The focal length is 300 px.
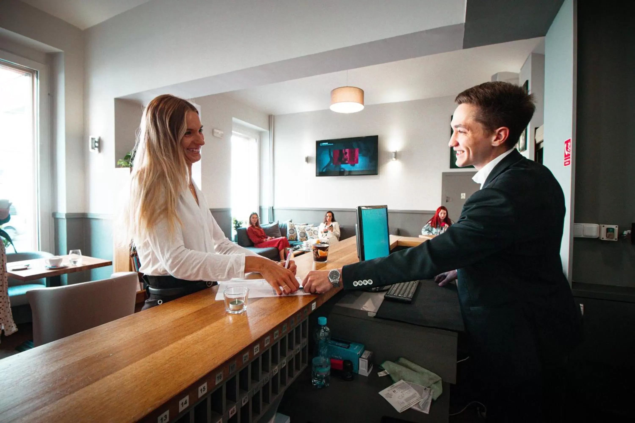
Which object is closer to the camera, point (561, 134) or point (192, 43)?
point (561, 134)

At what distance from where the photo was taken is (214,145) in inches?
209

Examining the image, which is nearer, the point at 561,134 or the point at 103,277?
the point at 561,134

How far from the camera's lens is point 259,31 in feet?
9.21

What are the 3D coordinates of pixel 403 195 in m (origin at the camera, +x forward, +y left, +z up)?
(6.11, -1.72, 0.33)

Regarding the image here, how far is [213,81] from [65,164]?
7.59 feet

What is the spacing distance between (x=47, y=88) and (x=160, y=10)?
185 cm

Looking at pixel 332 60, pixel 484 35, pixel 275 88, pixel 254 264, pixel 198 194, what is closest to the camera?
pixel 254 264

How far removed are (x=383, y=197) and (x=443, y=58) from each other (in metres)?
2.83

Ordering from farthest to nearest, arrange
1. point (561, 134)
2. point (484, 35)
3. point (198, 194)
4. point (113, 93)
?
point (113, 93), point (484, 35), point (561, 134), point (198, 194)

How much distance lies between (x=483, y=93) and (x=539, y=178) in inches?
13.7

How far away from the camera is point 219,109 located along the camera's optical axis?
547 cm

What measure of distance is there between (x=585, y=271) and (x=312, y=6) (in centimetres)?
274

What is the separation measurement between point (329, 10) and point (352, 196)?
430 cm

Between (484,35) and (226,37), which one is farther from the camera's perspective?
(226,37)

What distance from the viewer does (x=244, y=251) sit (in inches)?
58.4

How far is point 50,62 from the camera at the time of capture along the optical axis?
12.6 ft

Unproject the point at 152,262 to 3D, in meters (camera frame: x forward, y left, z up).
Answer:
(1.07, 0.58, -0.18)

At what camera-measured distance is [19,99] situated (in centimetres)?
361

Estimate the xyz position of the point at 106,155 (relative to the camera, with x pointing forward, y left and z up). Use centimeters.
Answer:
(384, 265, 71)

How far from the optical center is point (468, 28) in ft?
7.08

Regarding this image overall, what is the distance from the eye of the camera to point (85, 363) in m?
0.63

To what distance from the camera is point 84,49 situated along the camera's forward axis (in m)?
3.98
